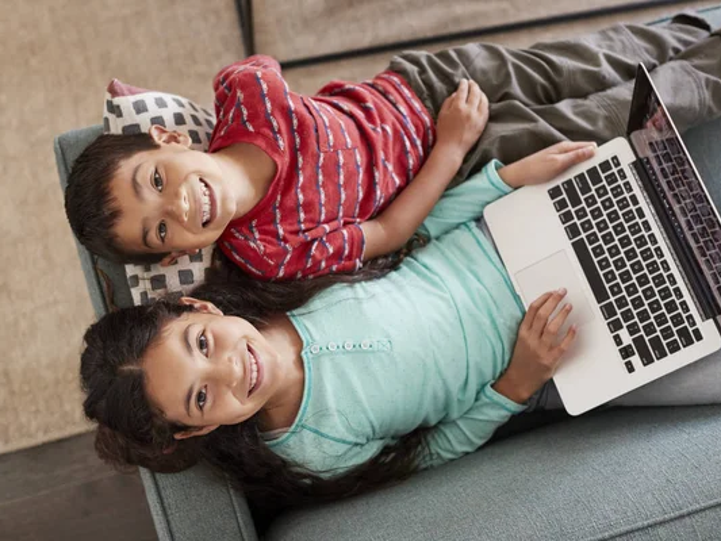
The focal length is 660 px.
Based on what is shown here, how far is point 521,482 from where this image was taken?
942mm

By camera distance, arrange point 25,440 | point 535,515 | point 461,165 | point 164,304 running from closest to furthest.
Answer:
point 535,515 < point 164,304 < point 461,165 < point 25,440

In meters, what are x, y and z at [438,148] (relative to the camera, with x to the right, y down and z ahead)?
(0.14, -0.23, 1.22)

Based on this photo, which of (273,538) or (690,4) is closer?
(273,538)

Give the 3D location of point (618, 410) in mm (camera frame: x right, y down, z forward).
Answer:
(449, 243, 1139)

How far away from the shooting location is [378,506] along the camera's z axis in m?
0.99

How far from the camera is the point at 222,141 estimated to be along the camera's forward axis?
3.65ft

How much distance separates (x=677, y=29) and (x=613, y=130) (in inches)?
11.9

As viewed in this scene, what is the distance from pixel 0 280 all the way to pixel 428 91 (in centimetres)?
115

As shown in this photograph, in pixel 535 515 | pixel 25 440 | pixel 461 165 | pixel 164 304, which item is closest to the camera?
pixel 535 515

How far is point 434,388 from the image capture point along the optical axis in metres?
1.11

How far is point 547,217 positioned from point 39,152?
130 cm

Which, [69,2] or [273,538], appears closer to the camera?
[273,538]

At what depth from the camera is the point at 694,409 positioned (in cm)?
106

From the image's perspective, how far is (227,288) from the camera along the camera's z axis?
1114mm

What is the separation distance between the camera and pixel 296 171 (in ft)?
3.72

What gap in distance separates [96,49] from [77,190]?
92 cm

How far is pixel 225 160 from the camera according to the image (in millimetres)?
1088

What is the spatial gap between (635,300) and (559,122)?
0.36 m

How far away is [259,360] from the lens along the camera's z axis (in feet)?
3.26

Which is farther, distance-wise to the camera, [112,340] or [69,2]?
[69,2]

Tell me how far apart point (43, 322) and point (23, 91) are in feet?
2.02

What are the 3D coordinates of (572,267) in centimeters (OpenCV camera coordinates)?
(36, -1, 111)
